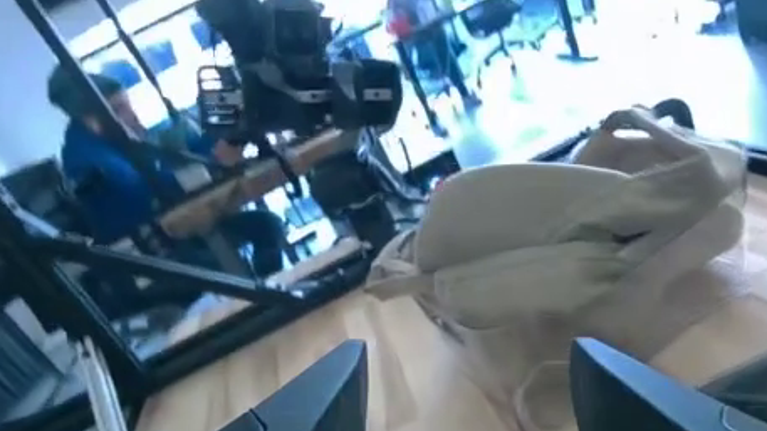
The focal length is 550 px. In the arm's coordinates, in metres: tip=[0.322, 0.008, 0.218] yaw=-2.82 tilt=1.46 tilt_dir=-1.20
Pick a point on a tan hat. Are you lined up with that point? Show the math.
Tan hat: pixel (581, 228)
Spot straight below the gripper: below the image
Error right in the image ≈ 0.050 m
Error up in the image ≈ 0.229 m
Image right, in the arm's axes = (cos(yaw), sin(yaw)) = (cos(-2.82), sin(-2.82)) = (-0.949, -0.316)
Image up, in the arm's axes = (-sin(yaw), cos(yaw)) = (0.316, -0.949)
Move = error right * image right + error up * image up = 0.050 * (-0.949, -0.316) + 0.229 * (0.316, -0.949) = (0.025, -0.233) m
New position = tip + move = (0.322, 0.008) + (0.025, -0.233) = (0.347, -0.225) m
Distance to move = sqrt(0.025^2 + (-0.233)^2) = 0.234 m
Lined up (within 0.02 m)? 0.234 >= 0.02, so no
